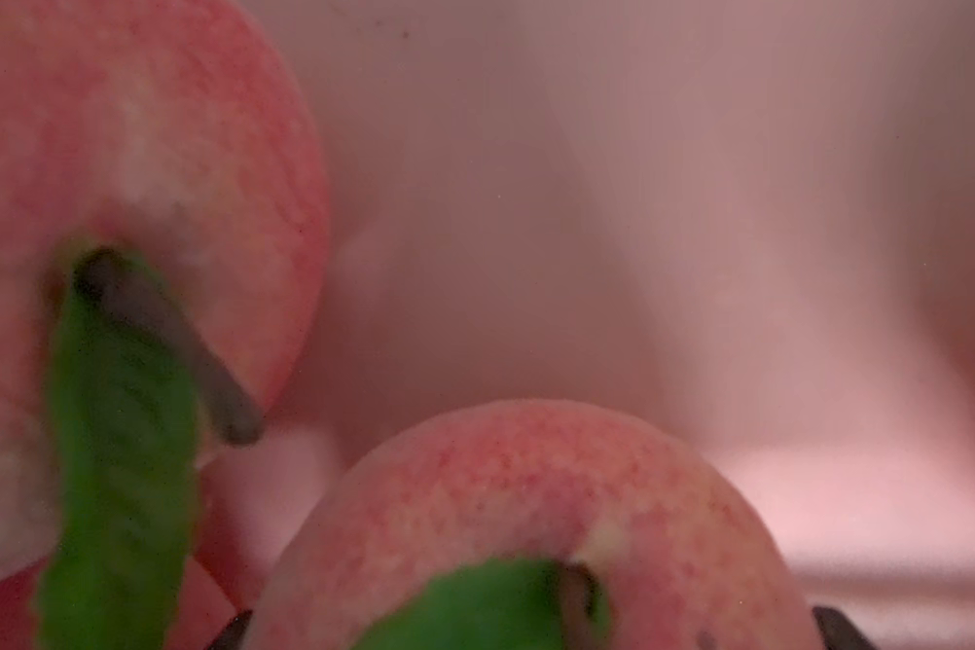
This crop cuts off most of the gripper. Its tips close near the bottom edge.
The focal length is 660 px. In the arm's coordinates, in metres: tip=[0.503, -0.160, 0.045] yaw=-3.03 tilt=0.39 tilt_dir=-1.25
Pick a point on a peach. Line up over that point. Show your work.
Peach: at (670, 583)
Spot straight below the gripper: (547, 537)
Gap right in the image ≈ 0.016 m
Gap up in the image ≈ 0.021 m, ignoring height (the point only appears below the landing spot because of the viewpoint)
Image right, in the arm's axes = (cos(yaw), sin(yaw)) = (cos(-3.03), sin(-3.03)) = (-0.994, -0.111)
Image up, in the arm's axes = (-sin(yaw), cos(yaw)) = (0.111, -0.994)
Move = gap right * image right + gap up * image up = 0.016 * (-0.994, -0.111) + 0.021 * (0.111, -0.994) = (-0.014, -0.023) m
New position = tip + move = (0.503, -0.160) + (-0.014, -0.023) = (0.489, -0.183) m
Length of the move = sqrt((-0.014)^2 + (-0.023)^2) = 0.027 m
Lined up before the move (within 0.02 m)? 0.027 >= 0.02, so no
